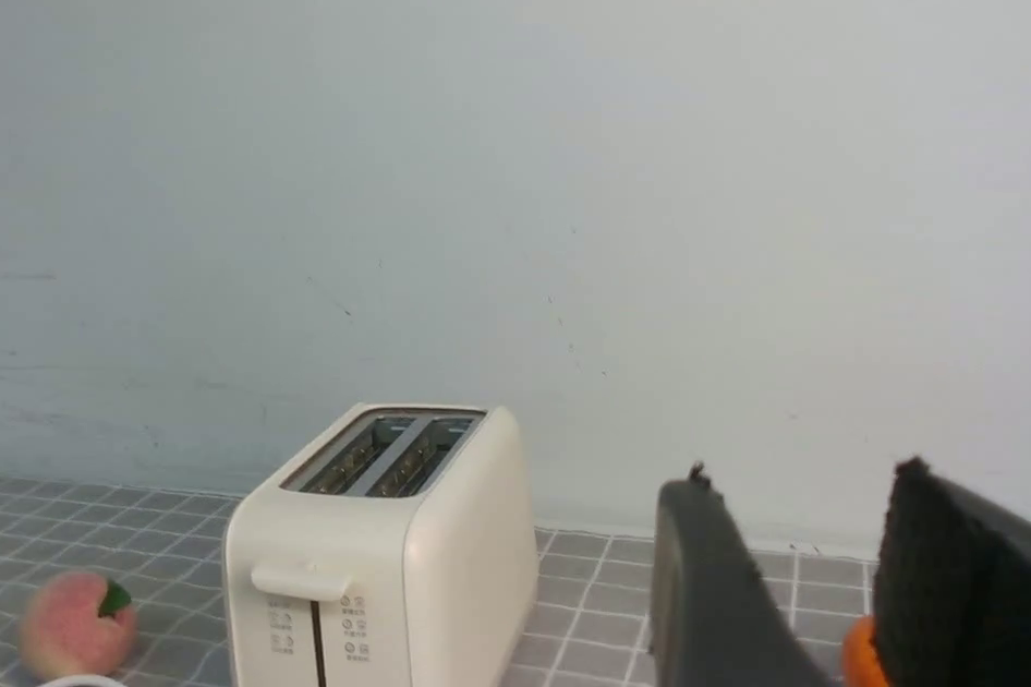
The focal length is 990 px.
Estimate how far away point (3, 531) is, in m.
0.983
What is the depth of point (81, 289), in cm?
103.0
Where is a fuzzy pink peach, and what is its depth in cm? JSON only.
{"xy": [74, 641], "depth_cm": 67.0}
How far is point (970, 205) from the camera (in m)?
0.691
